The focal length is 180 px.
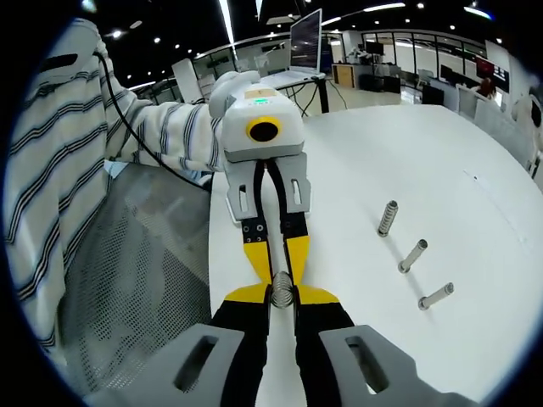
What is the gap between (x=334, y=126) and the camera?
1.559 feet

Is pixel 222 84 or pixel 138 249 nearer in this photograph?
pixel 222 84

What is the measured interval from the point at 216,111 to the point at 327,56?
5984 mm

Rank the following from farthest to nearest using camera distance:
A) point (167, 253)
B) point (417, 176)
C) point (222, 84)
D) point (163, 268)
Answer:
point (417, 176), point (167, 253), point (163, 268), point (222, 84)

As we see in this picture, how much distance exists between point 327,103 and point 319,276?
0.74m

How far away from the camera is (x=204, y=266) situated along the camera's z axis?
271 mm

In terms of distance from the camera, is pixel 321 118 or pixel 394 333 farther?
pixel 321 118

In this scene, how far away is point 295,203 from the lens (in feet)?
0.54

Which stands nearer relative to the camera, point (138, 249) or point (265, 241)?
point (265, 241)

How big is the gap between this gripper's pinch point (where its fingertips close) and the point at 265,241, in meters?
0.04

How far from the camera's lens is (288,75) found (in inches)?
21.48

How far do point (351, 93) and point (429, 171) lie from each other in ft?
13.64

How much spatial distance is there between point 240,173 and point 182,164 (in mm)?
154

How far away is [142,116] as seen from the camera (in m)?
0.21

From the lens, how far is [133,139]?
0.702 feet

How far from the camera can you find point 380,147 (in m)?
0.36

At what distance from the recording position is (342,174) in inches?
12.56

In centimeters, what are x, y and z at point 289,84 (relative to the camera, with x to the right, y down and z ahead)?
(3.5, -37.3, 45.5)

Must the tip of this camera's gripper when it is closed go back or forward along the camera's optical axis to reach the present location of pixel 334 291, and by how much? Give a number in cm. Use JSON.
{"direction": "forward", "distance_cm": 5.8}

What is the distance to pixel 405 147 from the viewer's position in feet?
1.12

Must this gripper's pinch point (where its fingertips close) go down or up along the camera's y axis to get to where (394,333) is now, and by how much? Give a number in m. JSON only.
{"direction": "down", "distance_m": 0.075}

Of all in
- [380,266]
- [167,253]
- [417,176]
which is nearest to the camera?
[380,266]

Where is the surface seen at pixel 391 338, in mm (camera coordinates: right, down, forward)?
(121, 141, 124)

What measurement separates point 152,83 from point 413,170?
6404mm

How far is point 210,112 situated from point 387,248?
10.06 inches

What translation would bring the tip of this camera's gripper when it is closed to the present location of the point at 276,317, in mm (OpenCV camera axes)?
(-6, 63, 50)

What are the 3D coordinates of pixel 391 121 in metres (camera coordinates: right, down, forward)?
(0.371, -0.280, 0.455)
